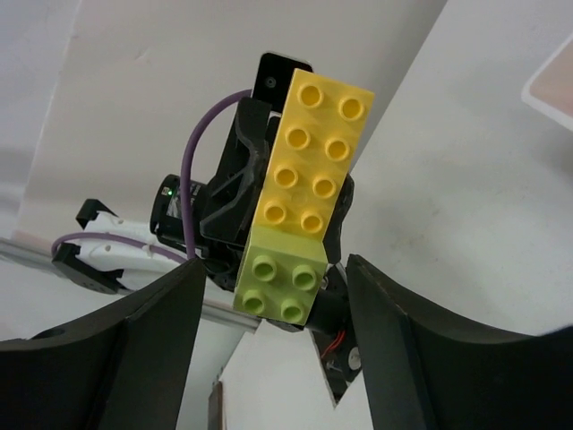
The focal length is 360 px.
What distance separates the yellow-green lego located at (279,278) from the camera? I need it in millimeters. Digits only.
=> 134
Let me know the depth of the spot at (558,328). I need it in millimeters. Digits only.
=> 268
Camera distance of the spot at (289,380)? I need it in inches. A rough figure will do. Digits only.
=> 24
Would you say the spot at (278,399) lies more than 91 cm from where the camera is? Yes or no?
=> no
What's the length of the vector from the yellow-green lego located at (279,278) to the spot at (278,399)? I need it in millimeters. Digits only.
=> 565
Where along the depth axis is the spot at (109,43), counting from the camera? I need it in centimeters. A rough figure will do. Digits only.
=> 60
